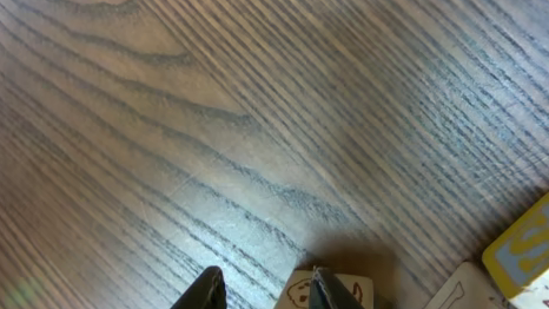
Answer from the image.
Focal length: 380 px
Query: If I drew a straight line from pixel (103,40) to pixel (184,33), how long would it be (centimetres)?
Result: approx. 3.7 centimetres
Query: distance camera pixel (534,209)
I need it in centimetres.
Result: approx. 11.8 centimetres
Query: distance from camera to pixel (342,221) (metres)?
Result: approx. 0.137 metres
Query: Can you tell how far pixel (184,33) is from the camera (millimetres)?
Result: approx. 141 millimetres
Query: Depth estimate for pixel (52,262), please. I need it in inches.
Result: approx. 7.1 inches
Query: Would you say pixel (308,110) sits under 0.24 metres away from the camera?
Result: yep
